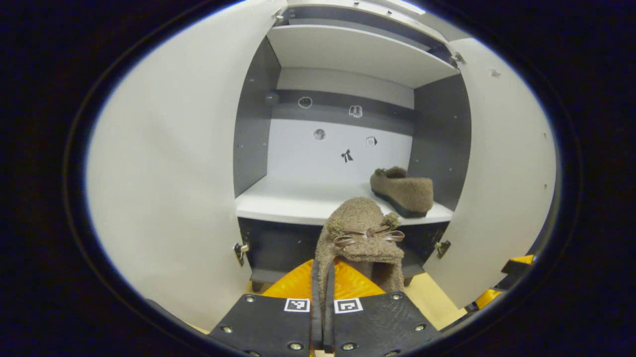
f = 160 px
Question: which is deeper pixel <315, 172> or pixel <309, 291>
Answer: Pixel <315, 172>.

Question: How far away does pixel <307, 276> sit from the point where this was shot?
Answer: 10.0 cm.

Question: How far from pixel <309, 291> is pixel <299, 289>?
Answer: 0.7 cm.

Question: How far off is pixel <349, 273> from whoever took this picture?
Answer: 10.1 cm.

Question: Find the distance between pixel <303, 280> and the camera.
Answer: 9.4 cm.

